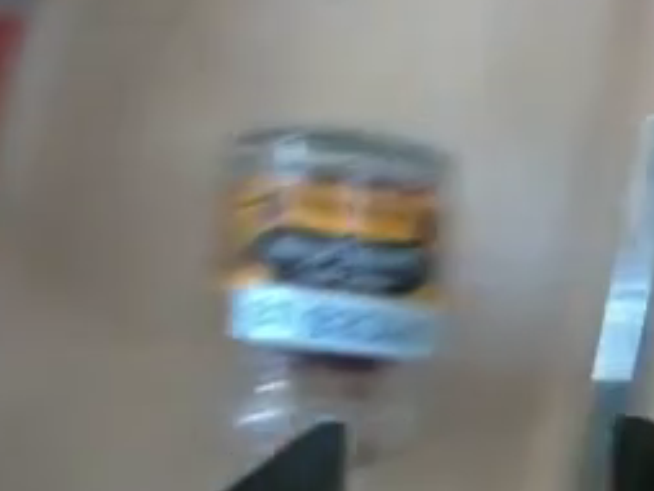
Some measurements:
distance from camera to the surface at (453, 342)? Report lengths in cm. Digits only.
17.6
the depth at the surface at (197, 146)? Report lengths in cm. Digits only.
17.8
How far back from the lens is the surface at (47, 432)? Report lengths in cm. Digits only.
17.5
